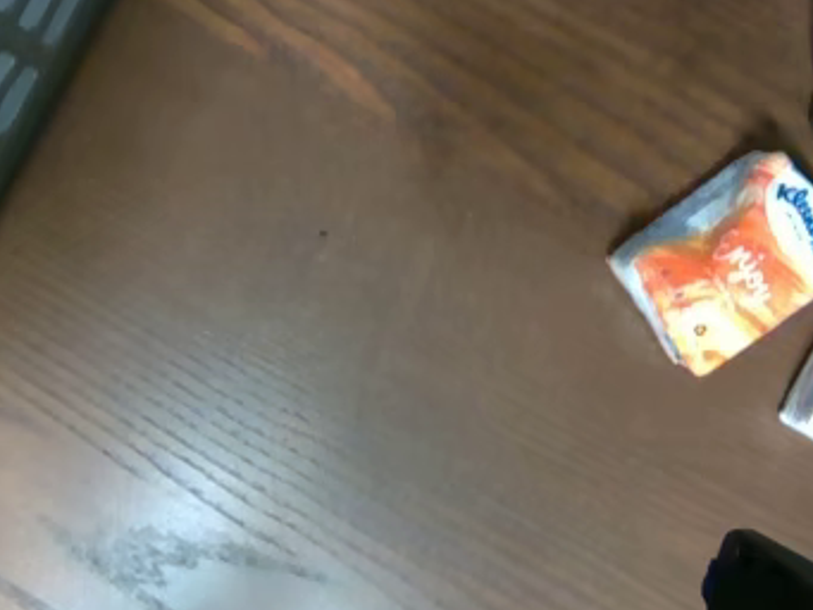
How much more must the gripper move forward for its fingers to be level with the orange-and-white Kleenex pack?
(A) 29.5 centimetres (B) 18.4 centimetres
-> B
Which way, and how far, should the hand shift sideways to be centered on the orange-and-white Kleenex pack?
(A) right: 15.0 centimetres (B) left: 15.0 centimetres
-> A
